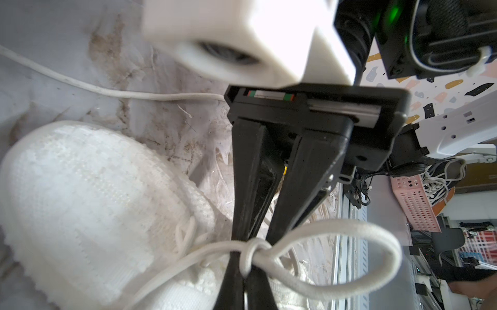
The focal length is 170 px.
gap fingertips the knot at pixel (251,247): 0.02 m
